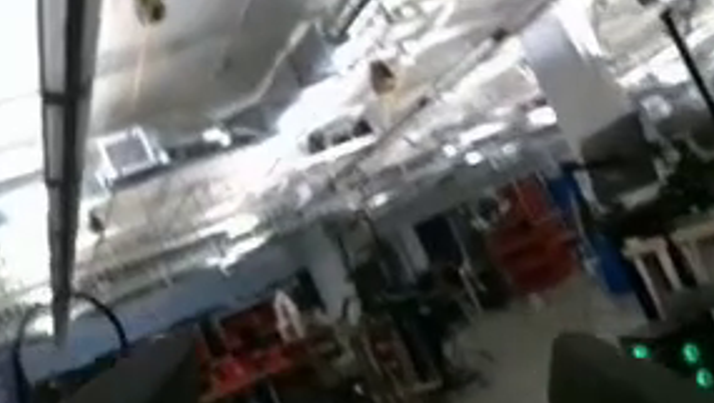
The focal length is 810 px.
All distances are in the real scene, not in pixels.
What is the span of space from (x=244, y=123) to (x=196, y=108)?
1.055 feet

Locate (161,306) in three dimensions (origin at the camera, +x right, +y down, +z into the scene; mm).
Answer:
(-1236, 664, 5053)

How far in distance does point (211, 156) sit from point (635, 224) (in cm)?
248.0

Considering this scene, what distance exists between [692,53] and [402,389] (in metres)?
2.612

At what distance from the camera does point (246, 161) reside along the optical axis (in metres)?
5.128

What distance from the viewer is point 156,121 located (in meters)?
4.670

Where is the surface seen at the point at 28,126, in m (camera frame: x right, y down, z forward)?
(-1.696, -0.387, 4.121)

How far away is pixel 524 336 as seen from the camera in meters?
5.057

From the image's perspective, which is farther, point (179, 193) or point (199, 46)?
point (179, 193)

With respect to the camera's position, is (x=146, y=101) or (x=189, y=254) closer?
(x=146, y=101)

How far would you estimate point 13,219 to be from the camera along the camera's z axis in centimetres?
467.0

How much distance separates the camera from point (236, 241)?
514.2 centimetres

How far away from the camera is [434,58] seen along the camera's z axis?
200.61 inches

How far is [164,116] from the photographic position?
183.08 inches

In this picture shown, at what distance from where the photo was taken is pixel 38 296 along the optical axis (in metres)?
4.714

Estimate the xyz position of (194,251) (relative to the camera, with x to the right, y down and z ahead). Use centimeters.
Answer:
(-103.4, 31.8, 509.3)

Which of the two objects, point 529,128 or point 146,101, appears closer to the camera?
point 146,101

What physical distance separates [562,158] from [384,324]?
1528mm

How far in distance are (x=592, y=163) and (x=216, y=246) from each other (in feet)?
7.633

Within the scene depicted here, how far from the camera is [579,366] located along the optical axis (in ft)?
0.322

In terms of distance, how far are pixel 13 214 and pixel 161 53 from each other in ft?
4.871
